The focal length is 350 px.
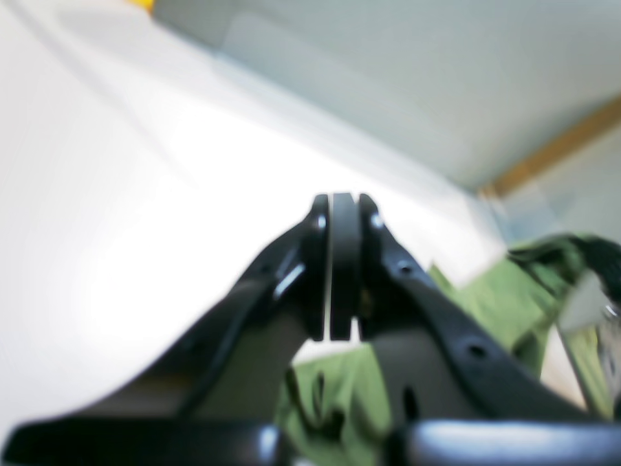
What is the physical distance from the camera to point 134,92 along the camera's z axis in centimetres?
45.9

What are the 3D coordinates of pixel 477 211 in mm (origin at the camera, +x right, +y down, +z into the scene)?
(376, -49, 766)

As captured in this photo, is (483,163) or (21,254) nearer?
(21,254)

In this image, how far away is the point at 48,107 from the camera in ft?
1.279

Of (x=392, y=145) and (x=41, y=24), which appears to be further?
(x=392, y=145)

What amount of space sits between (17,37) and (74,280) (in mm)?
307

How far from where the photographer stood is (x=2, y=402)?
0.253 metres

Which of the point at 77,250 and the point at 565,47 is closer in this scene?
the point at 77,250

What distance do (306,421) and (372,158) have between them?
468 millimetres

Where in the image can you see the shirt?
(497, 304)

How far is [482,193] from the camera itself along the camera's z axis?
0.829 metres

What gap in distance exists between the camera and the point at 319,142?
23.73 inches

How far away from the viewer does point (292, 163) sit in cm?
53.7

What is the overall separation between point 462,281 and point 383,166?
0.257 meters

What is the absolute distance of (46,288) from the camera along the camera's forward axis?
30.3cm

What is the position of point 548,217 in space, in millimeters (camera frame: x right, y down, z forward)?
(538, -34, 752)

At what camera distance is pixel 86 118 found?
0.405 metres

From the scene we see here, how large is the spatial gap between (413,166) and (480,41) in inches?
10.01
